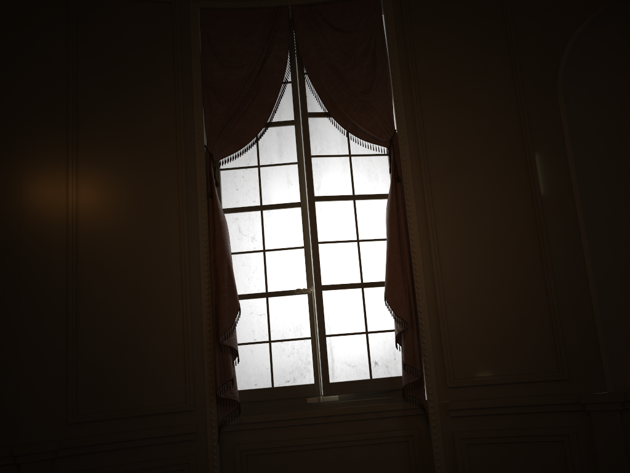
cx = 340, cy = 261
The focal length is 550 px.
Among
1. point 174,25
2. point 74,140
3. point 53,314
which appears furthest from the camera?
point 174,25

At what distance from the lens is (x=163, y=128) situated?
364 cm

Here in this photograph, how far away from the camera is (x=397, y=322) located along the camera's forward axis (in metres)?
3.45

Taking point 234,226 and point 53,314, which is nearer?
point 53,314

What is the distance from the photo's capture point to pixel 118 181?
11.4 ft

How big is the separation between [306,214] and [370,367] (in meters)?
1.14

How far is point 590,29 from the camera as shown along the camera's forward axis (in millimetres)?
3355

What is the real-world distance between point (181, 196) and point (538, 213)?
225cm

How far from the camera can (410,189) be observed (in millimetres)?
3596

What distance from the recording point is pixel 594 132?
11.4ft

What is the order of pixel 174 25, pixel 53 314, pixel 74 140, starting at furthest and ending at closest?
pixel 174 25
pixel 74 140
pixel 53 314

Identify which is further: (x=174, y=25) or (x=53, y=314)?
(x=174, y=25)

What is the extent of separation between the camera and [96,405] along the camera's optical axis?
10.5 ft

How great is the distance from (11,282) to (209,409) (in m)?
1.35

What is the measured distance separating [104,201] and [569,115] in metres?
2.94

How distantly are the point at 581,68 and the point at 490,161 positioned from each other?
0.83m

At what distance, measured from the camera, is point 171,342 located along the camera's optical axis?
339cm

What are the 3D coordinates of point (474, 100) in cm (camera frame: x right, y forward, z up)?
(88, 356, 105)

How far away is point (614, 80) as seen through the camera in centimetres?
353

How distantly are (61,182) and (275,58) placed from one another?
5.37ft

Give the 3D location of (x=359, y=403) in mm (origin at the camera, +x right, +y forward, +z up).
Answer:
(128, 3598, -931)

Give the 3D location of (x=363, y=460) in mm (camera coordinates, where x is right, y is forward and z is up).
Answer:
(155, 3560, -1299)
